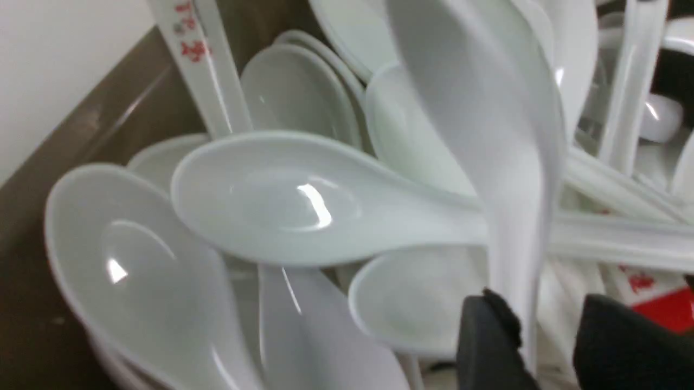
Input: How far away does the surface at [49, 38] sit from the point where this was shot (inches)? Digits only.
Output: 10.1
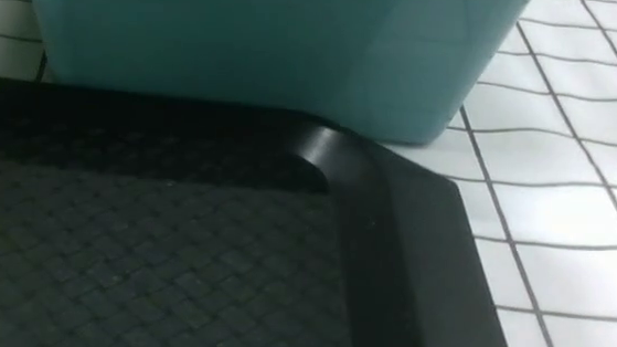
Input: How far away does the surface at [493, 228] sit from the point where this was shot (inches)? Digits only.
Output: 15.7
